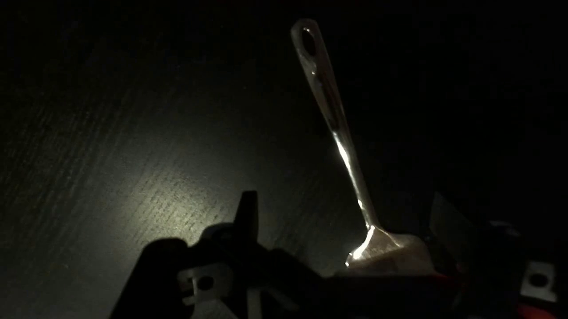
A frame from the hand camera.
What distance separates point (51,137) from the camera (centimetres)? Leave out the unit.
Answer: 24.0
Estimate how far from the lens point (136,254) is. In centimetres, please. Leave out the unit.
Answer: 25.7
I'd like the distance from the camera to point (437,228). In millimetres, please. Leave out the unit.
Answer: 156
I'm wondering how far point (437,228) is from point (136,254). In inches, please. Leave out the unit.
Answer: 8.7
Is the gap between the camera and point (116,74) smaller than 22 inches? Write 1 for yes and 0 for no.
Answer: 1
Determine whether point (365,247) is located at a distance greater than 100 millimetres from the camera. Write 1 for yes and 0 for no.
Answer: 1
